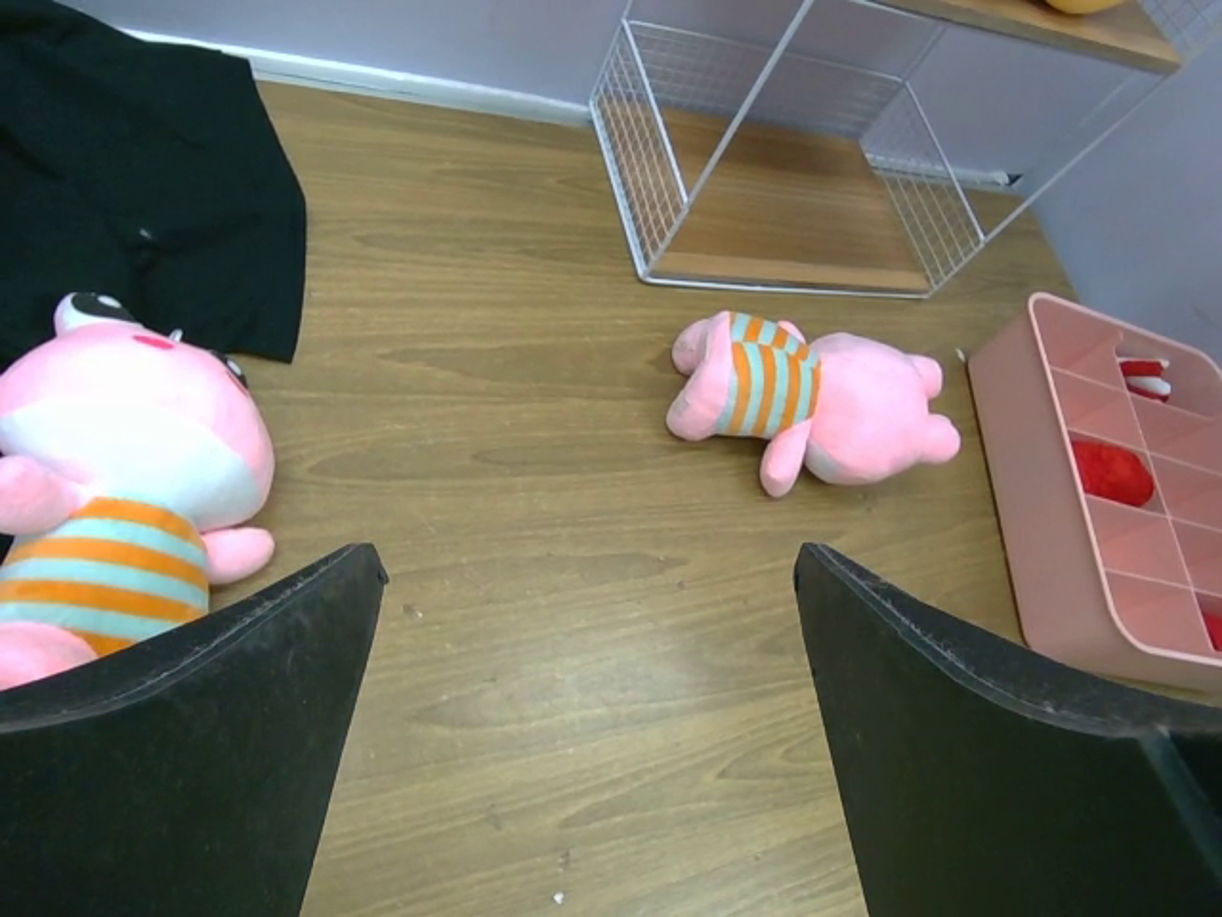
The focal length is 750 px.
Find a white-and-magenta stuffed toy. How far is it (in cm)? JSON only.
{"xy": [837, 402], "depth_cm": 50.0}
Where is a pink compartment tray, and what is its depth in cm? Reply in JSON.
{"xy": [1045, 367], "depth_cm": 58.4}
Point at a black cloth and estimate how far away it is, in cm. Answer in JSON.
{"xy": [149, 191], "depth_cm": 44.8}
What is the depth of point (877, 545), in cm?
55.2
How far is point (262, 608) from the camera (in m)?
0.108
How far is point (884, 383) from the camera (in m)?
0.504
